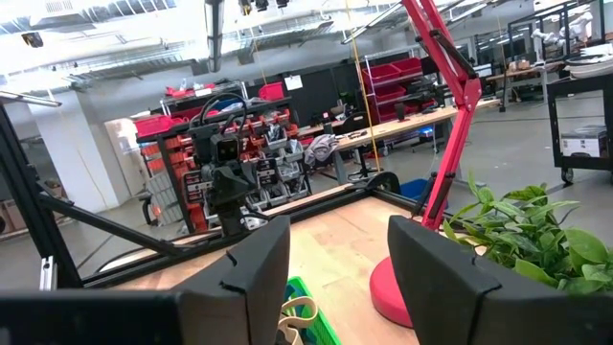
From the gripper's perspective, how far above or below its aim is the green plant? (in m)
0.069 down

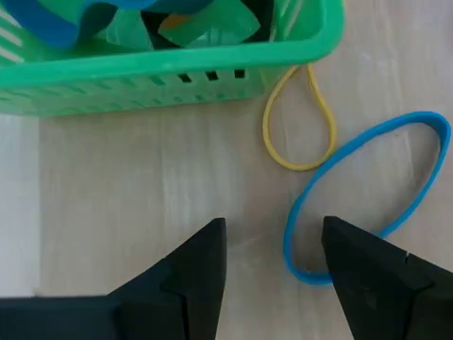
From the gripper's perspective, how far above or below its aim is the green bin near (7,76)? (in m)
0.053 up

